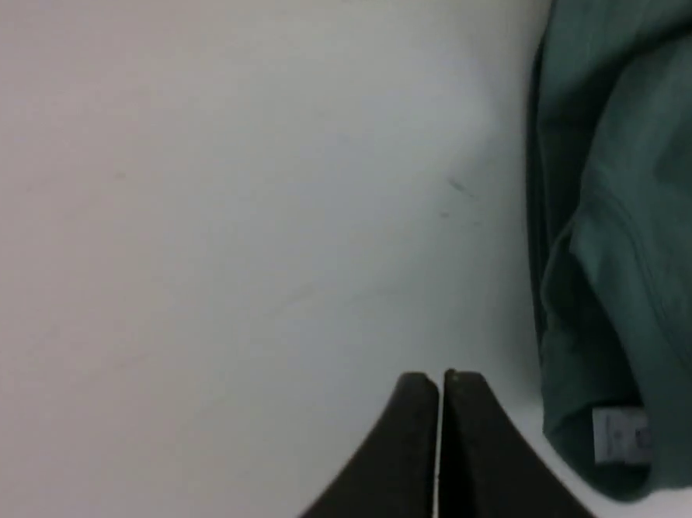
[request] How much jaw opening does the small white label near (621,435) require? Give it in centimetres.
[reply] 2.0 cm
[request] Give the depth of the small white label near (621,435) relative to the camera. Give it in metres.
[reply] 0.261 m
